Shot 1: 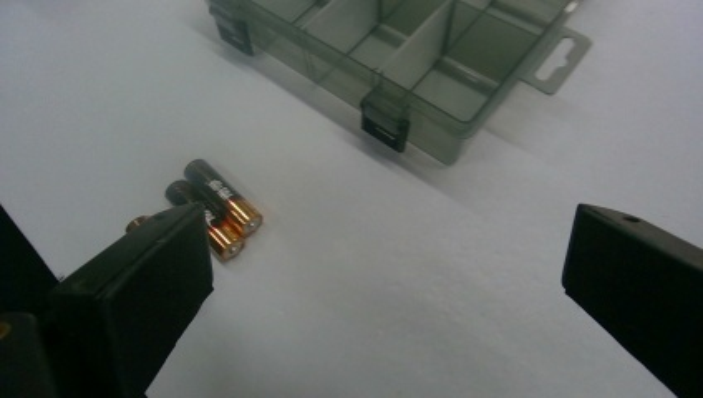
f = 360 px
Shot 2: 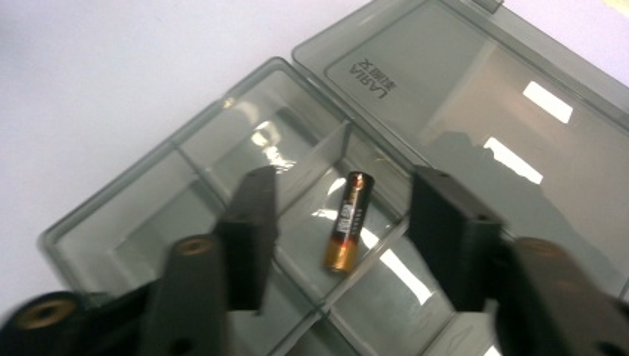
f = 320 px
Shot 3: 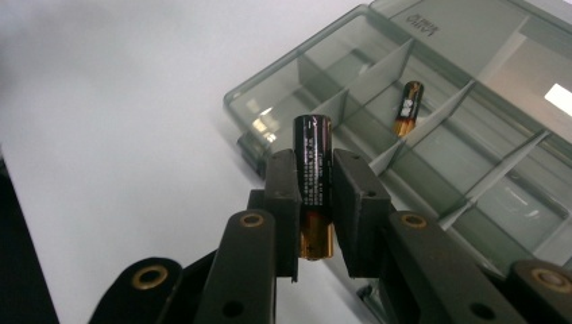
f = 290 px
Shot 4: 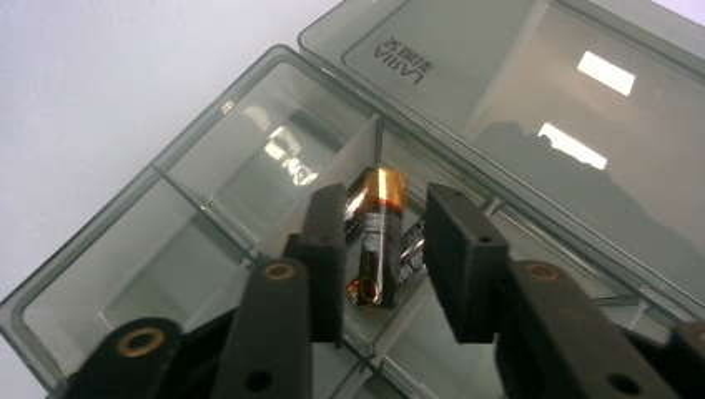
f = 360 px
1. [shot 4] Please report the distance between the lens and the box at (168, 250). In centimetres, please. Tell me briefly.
Maybe 15.4cm.
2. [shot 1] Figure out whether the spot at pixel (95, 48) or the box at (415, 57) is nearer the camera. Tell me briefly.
That's the box at (415, 57).
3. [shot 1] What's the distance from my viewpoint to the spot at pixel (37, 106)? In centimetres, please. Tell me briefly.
That's 23.1cm.
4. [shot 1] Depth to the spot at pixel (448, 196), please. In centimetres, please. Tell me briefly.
The spot at pixel (448, 196) sits about 18.6cm away.
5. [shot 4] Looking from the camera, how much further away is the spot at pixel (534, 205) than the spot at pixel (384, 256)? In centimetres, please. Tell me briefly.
Roughly 2.6cm.
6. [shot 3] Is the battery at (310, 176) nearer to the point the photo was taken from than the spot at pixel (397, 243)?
no
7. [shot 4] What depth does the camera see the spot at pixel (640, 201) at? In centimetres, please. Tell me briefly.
The depth is 15.3cm.
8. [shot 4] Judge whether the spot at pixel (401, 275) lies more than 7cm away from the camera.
yes
